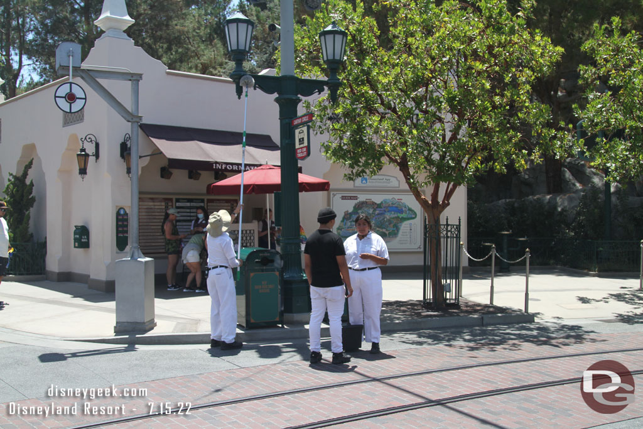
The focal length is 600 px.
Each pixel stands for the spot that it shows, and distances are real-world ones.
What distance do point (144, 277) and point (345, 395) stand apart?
3.96 meters

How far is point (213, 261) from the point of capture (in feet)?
26.4

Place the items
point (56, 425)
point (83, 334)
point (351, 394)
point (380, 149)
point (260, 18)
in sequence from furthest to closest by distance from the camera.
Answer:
point (260, 18)
point (380, 149)
point (83, 334)
point (351, 394)
point (56, 425)

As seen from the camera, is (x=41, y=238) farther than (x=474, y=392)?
Yes

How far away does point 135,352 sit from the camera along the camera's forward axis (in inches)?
314

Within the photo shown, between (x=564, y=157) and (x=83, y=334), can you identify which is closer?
(x=83, y=334)

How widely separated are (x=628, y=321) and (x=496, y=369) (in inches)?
191

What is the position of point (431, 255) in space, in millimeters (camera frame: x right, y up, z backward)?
(2028, -767, -11172)

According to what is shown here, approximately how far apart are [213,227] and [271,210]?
7.47 metres

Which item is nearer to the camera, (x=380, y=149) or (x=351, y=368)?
(x=351, y=368)

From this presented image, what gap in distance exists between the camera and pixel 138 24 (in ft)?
92.9

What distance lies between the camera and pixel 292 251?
962 centimetres

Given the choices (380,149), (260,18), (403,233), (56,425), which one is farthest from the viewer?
(260,18)

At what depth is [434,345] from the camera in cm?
853

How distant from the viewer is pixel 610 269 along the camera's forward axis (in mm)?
16672

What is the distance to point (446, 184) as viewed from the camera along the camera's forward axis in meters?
16.3

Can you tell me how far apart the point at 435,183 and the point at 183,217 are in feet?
22.6

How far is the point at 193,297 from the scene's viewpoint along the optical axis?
1228cm

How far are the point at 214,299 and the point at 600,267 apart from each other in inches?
492

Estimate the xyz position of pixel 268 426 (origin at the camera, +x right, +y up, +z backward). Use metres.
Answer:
(-0.46, -1.81, -5.18)

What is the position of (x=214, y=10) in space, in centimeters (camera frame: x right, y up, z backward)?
(-574, 1090, -3234)

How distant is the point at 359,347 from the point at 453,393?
6.69 feet

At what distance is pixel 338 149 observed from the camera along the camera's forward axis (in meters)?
10.7
